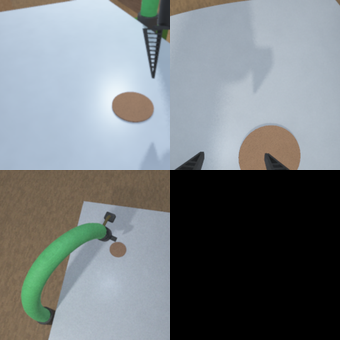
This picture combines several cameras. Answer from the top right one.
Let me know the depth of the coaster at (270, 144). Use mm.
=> 245
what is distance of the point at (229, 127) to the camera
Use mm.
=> 245
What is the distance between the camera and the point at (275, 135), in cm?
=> 25.1
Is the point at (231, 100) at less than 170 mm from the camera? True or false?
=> False.
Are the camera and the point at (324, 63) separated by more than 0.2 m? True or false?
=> True.
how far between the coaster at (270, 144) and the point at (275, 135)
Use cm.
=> 1.6
